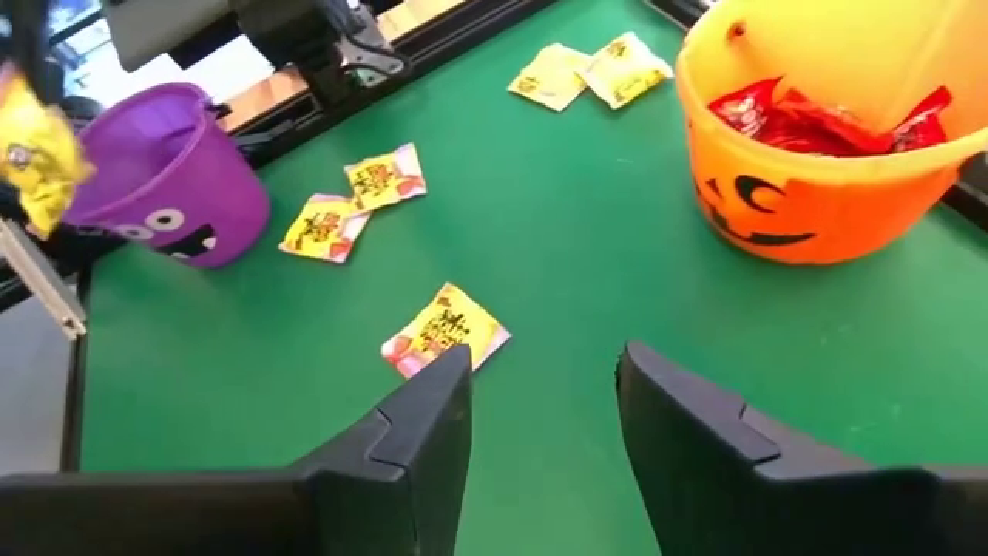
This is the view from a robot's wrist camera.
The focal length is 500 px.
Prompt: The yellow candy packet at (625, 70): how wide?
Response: about 6.8 centimetres

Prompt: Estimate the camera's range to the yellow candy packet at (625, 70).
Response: about 50.5 centimetres

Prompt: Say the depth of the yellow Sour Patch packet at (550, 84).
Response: about 53.6 centimetres

